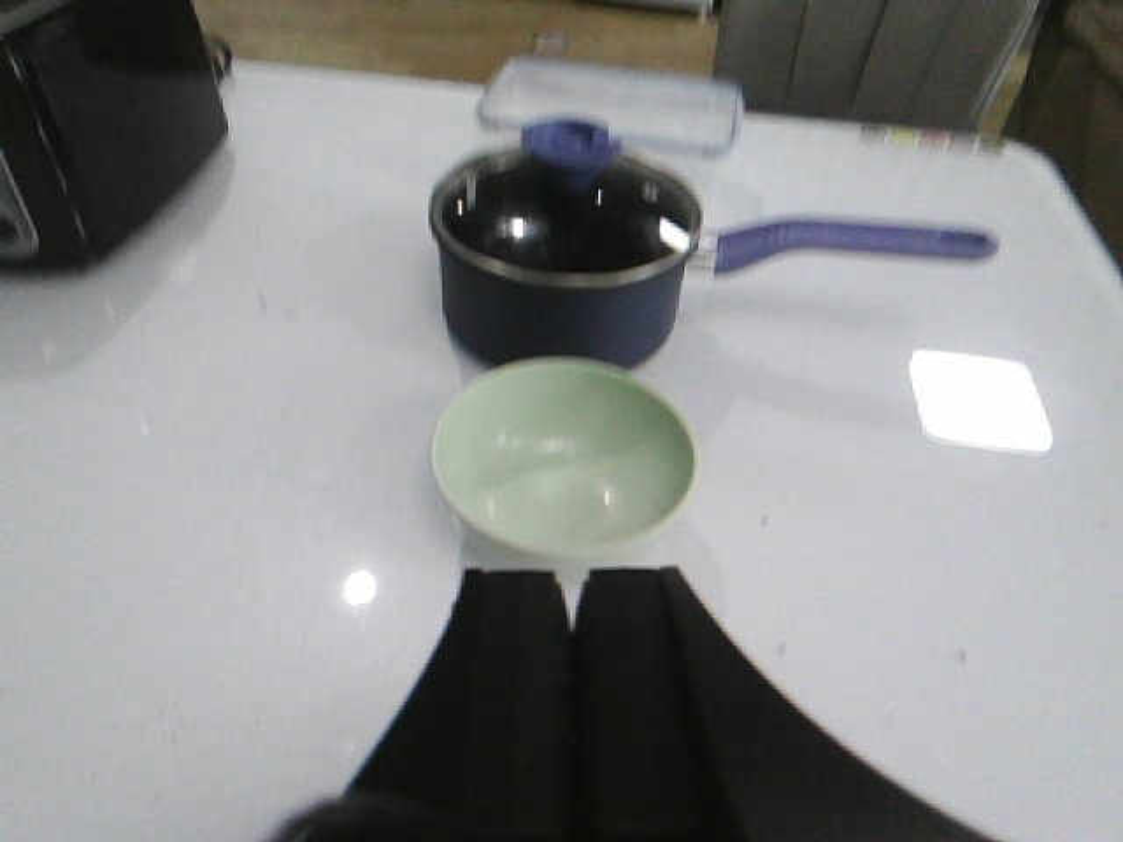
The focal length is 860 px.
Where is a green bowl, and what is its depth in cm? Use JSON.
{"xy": [564, 460], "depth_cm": 50.5}
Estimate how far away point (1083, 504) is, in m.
0.505
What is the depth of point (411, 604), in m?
0.431
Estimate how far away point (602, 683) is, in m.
0.093
